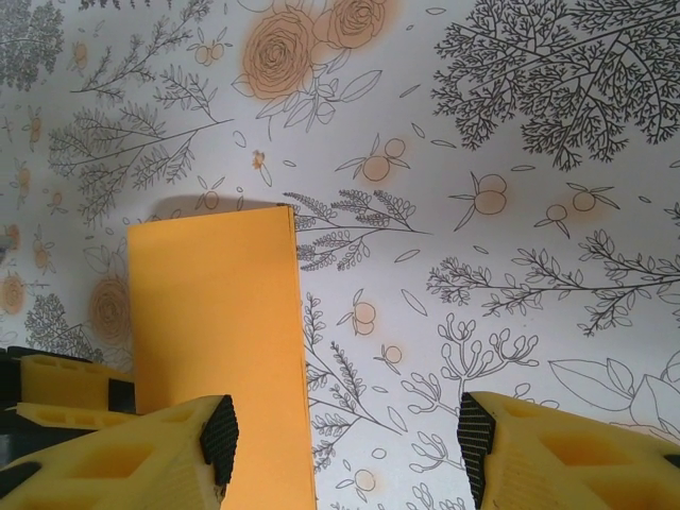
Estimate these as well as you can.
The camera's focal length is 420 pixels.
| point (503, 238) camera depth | 151mm |
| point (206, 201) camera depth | 212mm |
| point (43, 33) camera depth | 278mm |
